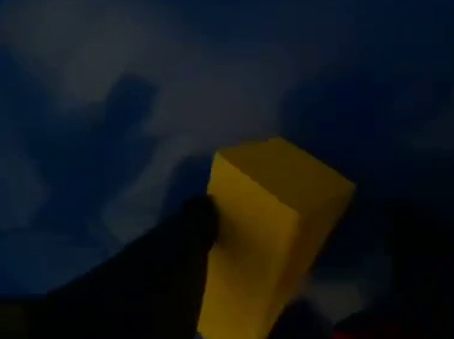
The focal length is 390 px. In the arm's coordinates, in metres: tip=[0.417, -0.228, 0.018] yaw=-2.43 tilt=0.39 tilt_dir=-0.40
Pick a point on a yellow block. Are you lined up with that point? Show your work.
Yellow block: at (271, 241)
Where the gripper would land: (301, 211)
Offset right in the picture ≈ -0.005 m
Offset up in the picture ≈ -0.003 m
Picture right, in the arm's axes = (cos(yaw), sin(yaw)) = (cos(-2.43), sin(-2.43)) = (-0.757, -0.653)
Picture up, in the arm's axes = (-sin(yaw), cos(yaw)) = (0.653, -0.757)
Move = offset right · picture right + offset up · picture up = -0.005 · (-0.757, -0.653) + (-0.003) · (0.653, -0.757) = (0.002, 0.006) m
Target = tip + move = (0.417, -0.228) + (0.002, 0.006) = (0.419, -0.222) m
Distance to move = √(0.002² + 0.006²) = 0.006 m
Lined up (within 0.02 m)? 0.006 < 0.02, so yes
